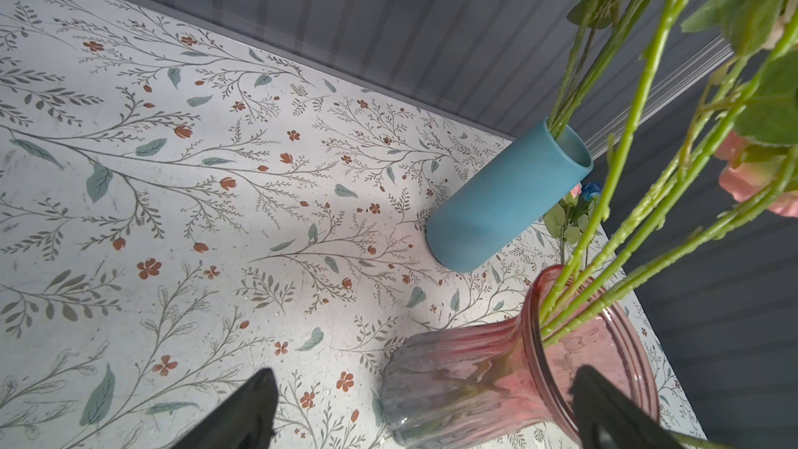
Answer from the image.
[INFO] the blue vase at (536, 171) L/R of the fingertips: Right
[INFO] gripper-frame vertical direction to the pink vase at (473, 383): Down
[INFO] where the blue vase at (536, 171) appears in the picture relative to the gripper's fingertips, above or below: Above
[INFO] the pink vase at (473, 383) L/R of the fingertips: Right
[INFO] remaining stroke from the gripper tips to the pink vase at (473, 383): 7.8 cm
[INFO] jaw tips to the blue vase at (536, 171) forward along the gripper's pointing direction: 22.2 cm
